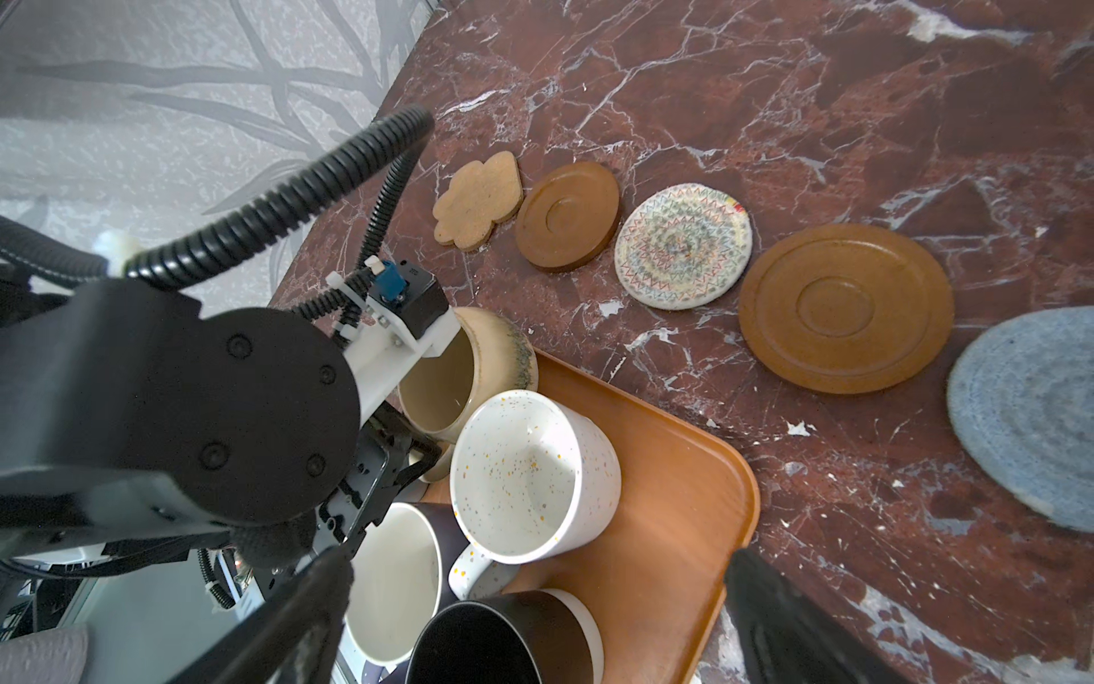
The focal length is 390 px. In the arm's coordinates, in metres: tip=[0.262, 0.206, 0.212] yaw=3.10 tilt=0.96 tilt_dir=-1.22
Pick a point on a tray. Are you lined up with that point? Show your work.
Tray: pixel (647, 573)
Going straight down, the gripper lands at: (671, 531)
Offset right in the picture ≈ -0.019 m
Offset up in the picture ≈ -0.024 m
Picture right, in the arm's axes = (cos(yaw), sin(yaw)) = (cos(3.10), sin(3.10)) = (-0.999, 0.042)
Picture up, in the arm's axes = (-sin(yaw), cos(yaw)) = (-0.042, -0.999)
Move = offset right × picture right + offset up × picture up = -0.019 × (-0.999, 0.042) + (-0.024) × (-0.042, -0.999) = (0.020, 0.023) m
Goal = tip + move = (0.262, 0.206) + (0.020, 0.023) = (0.282, 0.229) m
Length of the move = √(0.020² + 0.023²) = 0.030 m
Lined up (within 0.02 m)? 0.030 ≥ 0.02, so no
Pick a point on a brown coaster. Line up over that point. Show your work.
Brown coaster: pixel (845, 293)
Going straight down, the gripper lands at: (671, 531)
Offset right in the picture ≈ 0.128 m
Offset up in the picture ≈ 0.133 m
Picture right, in the arm's axes = (cos(yaw), sin(yaw)) = (cos(3.10), sin(3.10)) = (-0.999, 0.042)
Picture up, in the arm's axes = (-sin(yaw), cos(yaw)) = (-0.042, -0.999)
Move = offset right × picture right + offset up × picture up = 0.128 × (-0.999, 0.042) + 0.133 × (-0.042, -0.999) = (-0.133, -0.127) m
Goal = tip + move = (0.262, 0.206) + (-0.133, -0.127) = (0.129, 0.079) m
Length of the move = √((-0.133)² + (-0.127)²) = 0.184 m
Already lined up (within 0.02 m)? 0.184 ≥ 0.02, so no
